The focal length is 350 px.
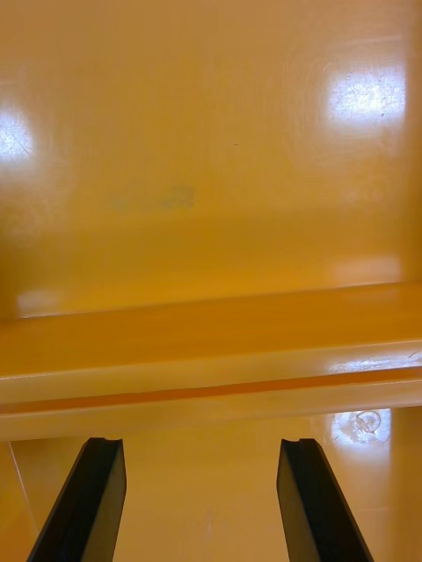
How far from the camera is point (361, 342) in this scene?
160mm

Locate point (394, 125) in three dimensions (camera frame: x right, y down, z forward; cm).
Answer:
(10.5, -8.6, 18.9)

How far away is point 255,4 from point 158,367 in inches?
7.33

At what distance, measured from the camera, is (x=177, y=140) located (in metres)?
0.191

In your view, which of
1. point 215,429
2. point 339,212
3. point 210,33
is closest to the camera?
point 210,33

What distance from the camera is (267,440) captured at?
0.246 metres

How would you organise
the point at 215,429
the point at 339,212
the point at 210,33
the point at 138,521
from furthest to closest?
1. the point at 138,521
2. the point at 215,429
3. the point at 339,212
4. the point at 210,33

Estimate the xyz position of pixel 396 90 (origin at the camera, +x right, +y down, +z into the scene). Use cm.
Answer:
(10.3, -10.2, 18.4)

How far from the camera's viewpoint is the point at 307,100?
0.609ft

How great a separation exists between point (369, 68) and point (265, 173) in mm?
75

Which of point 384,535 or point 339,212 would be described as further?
point 384,535

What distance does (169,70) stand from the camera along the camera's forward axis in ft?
0.596

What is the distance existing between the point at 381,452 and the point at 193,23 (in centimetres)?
30.0

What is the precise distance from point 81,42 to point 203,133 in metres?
0.077

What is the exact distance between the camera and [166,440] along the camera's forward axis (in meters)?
0.246

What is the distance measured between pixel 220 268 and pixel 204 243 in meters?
0.018

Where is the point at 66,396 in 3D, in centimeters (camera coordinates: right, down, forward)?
(-6.5, 5.5, 16.3)

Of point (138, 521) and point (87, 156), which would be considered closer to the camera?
point (87, 156)

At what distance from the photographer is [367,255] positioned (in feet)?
0.689

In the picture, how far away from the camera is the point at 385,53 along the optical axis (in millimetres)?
179

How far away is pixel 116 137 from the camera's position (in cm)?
19.1

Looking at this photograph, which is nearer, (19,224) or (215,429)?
(19,224)

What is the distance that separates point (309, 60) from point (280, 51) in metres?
0.016
